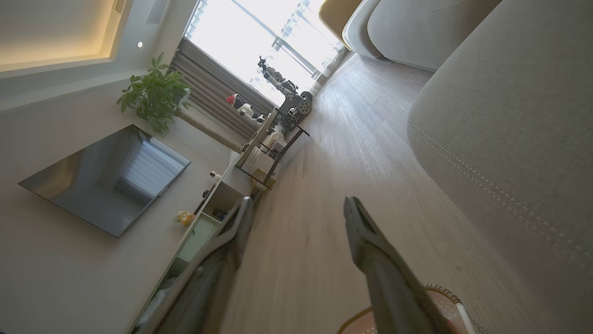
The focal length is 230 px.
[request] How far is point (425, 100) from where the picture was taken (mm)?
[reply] It's roughly 374 mm from the lens.
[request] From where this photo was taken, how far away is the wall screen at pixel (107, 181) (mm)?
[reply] 2136 mm or so.
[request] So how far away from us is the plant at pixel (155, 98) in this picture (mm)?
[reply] 3331 mm.
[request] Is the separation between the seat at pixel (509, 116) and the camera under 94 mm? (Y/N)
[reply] N
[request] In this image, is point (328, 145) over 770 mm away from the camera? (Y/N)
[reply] Y
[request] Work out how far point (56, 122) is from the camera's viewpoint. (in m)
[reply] Looks like 2.391 m.
